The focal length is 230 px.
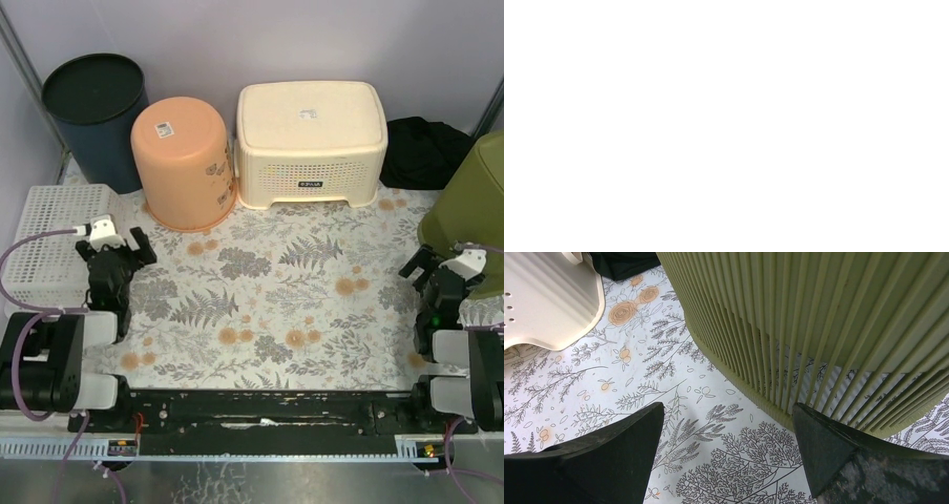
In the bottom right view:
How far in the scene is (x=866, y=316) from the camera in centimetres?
7.7

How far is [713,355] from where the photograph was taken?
0.220 m

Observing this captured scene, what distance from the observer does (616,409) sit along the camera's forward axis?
0.757 ft

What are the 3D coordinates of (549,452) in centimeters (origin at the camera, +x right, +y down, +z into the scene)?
(-5.7, 2.3, 7.2)

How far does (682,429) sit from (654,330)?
0.127 meters

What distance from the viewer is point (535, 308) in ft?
0.793

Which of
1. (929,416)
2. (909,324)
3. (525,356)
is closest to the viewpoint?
(909,324)

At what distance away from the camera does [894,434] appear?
0.171 m

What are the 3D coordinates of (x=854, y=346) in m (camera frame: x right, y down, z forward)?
(0.049, -0.013, 0.088)

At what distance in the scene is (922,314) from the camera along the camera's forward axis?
0.069 metres

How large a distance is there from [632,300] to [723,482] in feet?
0.815

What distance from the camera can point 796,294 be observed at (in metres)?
0.088

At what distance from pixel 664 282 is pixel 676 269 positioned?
0.160 m

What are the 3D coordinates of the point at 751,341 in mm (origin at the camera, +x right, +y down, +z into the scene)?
(15, -24, 143)

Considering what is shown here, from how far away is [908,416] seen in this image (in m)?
0.152

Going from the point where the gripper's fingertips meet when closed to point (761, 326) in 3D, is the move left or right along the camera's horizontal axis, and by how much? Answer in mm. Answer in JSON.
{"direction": "right", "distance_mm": 18}

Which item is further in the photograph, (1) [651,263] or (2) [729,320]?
(1) [651,263]

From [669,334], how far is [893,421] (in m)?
0.222

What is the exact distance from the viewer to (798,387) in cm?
13.2

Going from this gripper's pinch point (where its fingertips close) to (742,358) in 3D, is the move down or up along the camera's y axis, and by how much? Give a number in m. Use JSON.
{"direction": "up", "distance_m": 0.035}

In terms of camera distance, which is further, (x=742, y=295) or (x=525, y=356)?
(x=525, y=356)

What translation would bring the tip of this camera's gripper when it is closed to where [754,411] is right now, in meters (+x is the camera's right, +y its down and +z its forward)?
(0.024, 0.009, 0.052)

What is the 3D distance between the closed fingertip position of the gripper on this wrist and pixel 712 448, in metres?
0.062

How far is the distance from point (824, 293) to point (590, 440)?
0.335 ft

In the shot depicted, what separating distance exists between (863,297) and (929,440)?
0.155 m

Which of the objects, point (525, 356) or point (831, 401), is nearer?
point (831, 401)

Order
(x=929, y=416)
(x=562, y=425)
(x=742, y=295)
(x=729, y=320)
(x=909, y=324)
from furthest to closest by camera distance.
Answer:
(x=562, y=425), (x=929, y=416), (x=729, y=320), (x=742, y=295), (x=909, y=324)
